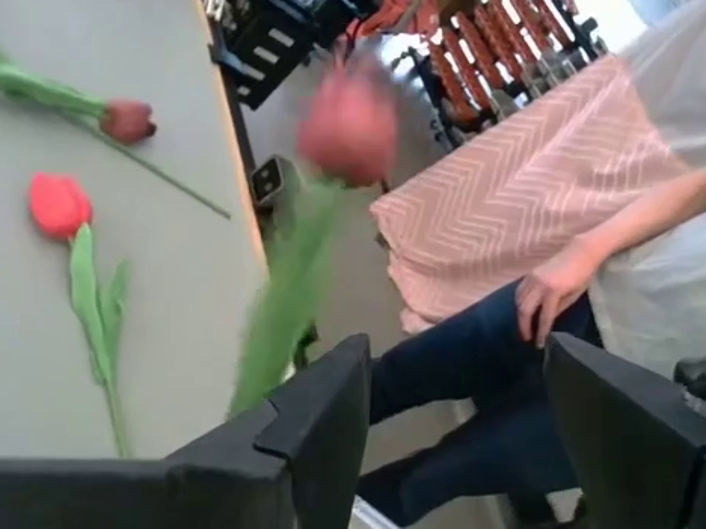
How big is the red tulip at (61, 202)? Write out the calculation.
Physical span: about 4.5 cm
Endpoints: (61, 175), (61, 238)
Apparent span = 238 - 175 = 63 px
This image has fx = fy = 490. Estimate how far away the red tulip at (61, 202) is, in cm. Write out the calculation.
Distance from the camera = focal length * physical span / apparent span = 490 * 4.5 / 63 = 35.0 cm
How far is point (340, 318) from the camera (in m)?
1.90
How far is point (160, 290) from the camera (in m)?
0.39
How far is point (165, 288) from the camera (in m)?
0.39
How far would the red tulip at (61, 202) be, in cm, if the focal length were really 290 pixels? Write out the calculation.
Distance from the camera = focal length * physical span / apparent span = 290 * 4.5 / 63 = 20.7 cm
